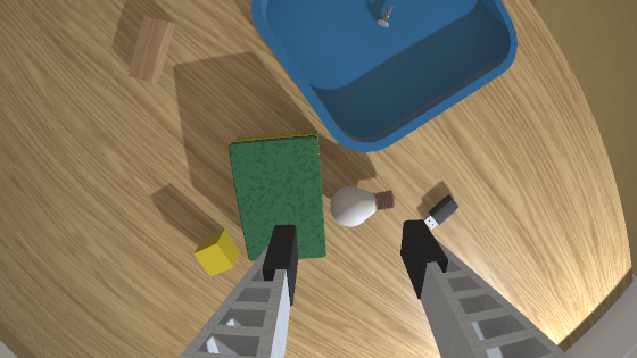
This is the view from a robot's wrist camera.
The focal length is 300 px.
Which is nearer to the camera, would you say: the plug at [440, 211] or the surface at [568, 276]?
the plug at [440, 211]
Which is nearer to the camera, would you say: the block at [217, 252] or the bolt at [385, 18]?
the bolt
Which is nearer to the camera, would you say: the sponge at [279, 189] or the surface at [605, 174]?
the sponge at [279, 189]
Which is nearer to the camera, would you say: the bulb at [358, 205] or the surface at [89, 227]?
the bulb at [358, 205]
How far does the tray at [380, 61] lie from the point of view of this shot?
23.6 cm
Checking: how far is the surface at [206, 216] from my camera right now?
28.3 cm
